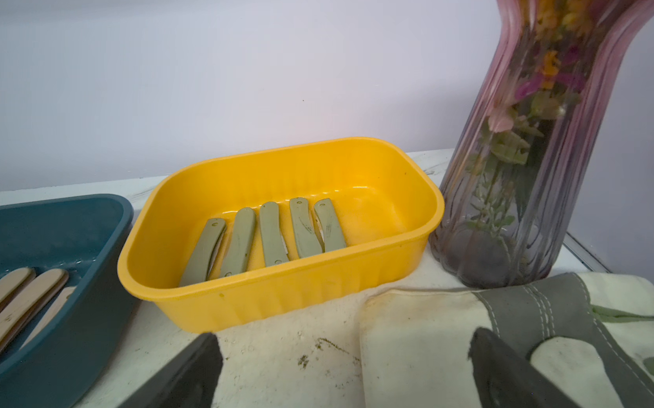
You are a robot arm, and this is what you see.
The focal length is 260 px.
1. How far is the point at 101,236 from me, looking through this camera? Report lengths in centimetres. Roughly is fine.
28 cm.
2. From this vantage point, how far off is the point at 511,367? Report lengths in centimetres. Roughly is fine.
7 cm.
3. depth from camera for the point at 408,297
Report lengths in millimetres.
202 mm.
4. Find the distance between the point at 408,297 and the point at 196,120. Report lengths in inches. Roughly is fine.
15 in.
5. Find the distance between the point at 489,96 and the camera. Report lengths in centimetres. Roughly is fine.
18 cm.
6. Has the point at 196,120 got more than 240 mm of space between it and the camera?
Yes.
